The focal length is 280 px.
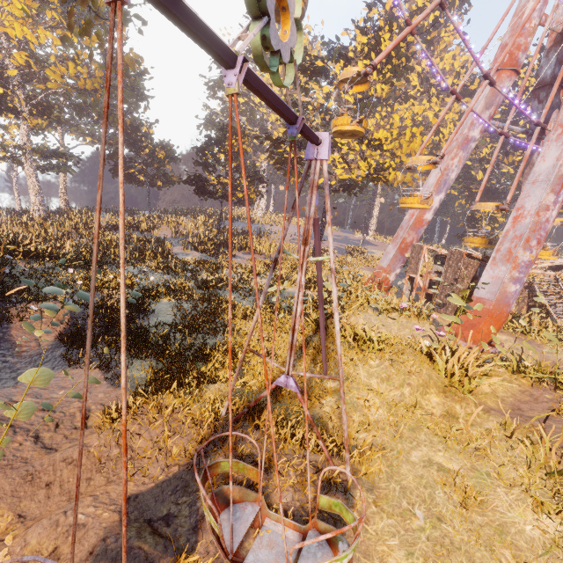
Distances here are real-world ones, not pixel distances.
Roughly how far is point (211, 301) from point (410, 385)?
31.4 ft

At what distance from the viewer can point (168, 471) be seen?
5.38 m

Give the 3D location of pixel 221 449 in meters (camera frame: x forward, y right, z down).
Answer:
(5.63, -1.21, 3.35)

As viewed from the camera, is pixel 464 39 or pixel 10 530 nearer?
pixel 10 530

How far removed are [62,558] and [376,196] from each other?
5953 cm

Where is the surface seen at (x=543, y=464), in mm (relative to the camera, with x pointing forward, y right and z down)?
(5457, 5073, 3539)

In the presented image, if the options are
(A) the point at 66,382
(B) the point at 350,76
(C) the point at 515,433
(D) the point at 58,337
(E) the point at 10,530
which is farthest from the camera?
(B) the point at 350,76

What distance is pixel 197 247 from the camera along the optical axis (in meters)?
27.6

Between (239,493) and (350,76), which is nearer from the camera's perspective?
(239,493)

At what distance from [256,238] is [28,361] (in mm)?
24541

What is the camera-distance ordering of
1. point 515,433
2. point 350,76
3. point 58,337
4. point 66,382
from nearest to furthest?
point 515,433
point 66,382
point 58,337
point 350,76

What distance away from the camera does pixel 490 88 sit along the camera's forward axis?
18.0 m

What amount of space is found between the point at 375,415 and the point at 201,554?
15.8 ft

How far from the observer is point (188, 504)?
5023 millimetres

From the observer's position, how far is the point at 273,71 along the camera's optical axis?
3010 mm

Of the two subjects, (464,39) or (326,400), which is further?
(464,39)

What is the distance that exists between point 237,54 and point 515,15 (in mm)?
25919

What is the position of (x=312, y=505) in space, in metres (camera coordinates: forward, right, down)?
(4.87, 0.54, 3.87)

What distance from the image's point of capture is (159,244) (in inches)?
880

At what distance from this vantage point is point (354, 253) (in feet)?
109

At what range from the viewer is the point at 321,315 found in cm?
700

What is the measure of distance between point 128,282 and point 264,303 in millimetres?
7228

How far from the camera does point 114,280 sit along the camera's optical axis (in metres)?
14.2
